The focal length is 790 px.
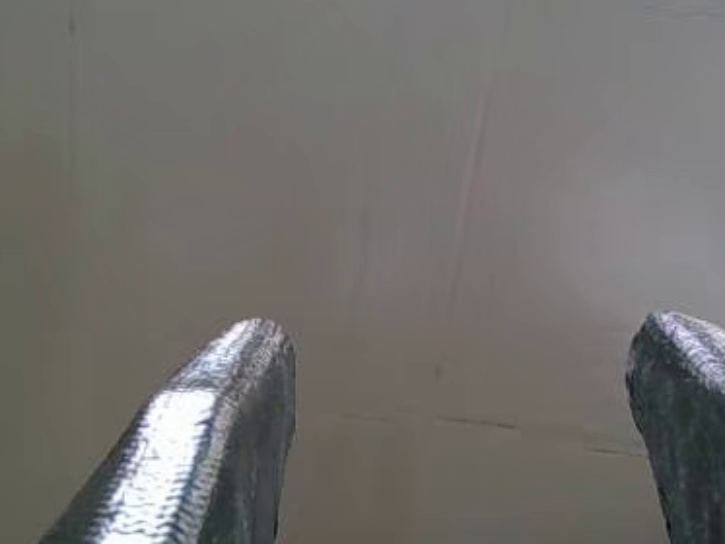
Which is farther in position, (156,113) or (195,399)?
(156,113)

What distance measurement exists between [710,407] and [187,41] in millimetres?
325

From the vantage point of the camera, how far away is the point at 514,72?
0.356 m

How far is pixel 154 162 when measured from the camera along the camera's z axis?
0.377 m

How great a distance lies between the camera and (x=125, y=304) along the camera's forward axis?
40.2 cm

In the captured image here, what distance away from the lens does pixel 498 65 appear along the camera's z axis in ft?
1.167

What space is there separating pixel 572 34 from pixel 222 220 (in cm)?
18.5

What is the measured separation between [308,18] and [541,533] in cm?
30.2

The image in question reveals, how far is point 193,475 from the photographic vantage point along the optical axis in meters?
0.066

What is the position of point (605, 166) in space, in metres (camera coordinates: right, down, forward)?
(0.115, -0.050, 0.368)

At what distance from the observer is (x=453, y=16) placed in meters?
0.350

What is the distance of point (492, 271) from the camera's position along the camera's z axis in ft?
1.272

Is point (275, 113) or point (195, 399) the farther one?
point (275, 113)

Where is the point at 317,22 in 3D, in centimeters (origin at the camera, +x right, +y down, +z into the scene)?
(-2.0, -11.1, 35.3)

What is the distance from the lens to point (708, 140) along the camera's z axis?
36.2 centimetres

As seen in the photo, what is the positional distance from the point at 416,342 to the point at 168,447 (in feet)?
1.104

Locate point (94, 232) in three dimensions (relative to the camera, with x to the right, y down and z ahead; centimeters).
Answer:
(-13.1, -1.9, 39.0)

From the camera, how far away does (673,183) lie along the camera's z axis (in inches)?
14.54

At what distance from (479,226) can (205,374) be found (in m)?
0.309

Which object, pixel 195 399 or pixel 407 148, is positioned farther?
pixel 407 148

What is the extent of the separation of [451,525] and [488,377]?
9.5 centimetres
